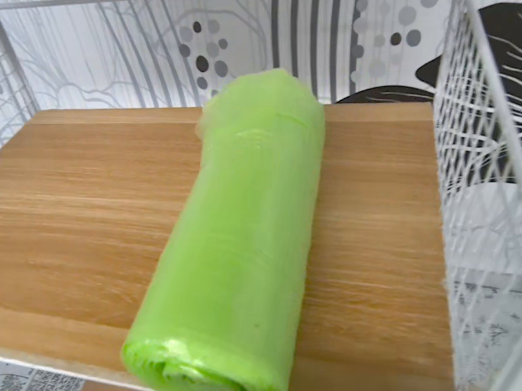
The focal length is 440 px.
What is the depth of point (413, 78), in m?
0.39
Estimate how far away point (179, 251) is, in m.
0.15
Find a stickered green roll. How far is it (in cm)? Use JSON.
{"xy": [211, 337], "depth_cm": 12.9}
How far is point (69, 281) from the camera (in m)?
0.21
